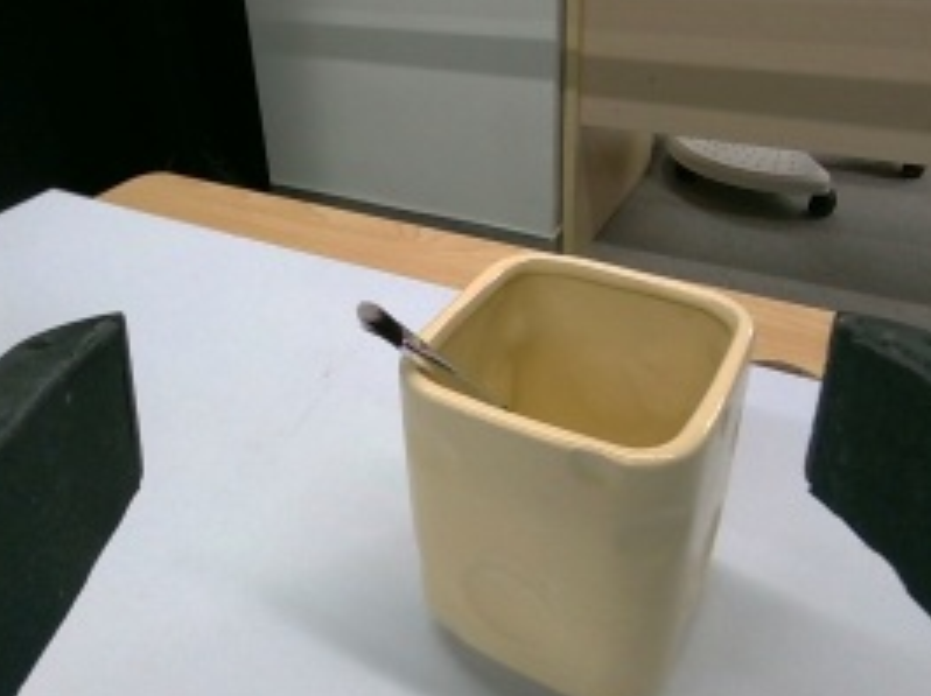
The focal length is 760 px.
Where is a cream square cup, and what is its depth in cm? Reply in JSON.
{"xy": [565, 480], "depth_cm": 17.7}
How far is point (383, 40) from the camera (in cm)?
158.6
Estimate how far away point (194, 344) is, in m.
0.413
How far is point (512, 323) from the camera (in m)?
0.256
